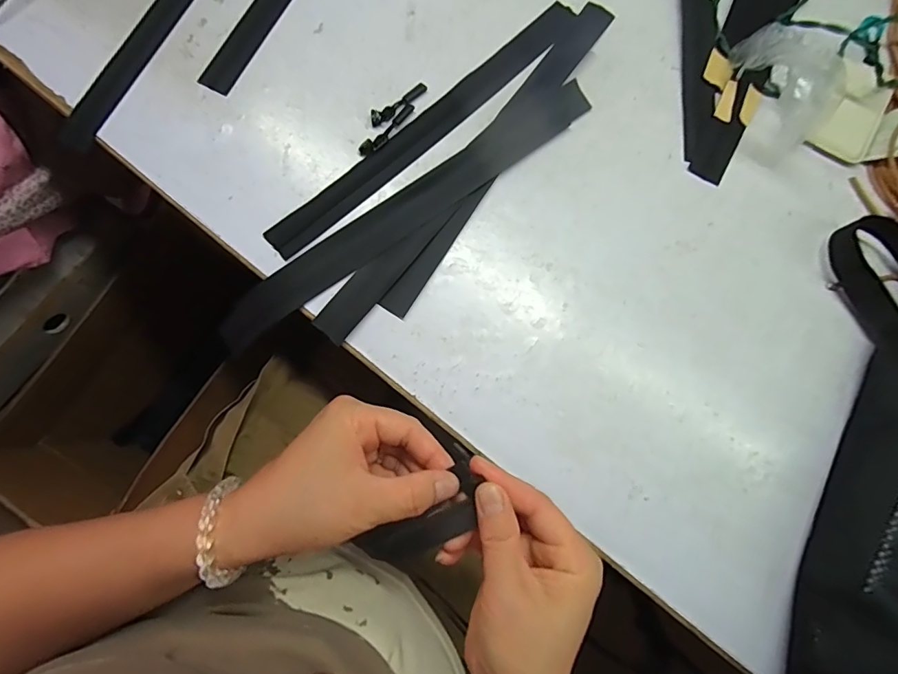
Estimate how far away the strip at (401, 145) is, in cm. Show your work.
Edge pixels: (274, 248), (573, 13)
Real size ≈ 33.9 cm
Size in the image = √((573 − 274)² + (248 − 13)²) = 380 px
Focal length ≈ 450 px
Distance = focal length × real size ÷ size in the image = 450 × 33.9 ÷ 380 = 40.1 cm
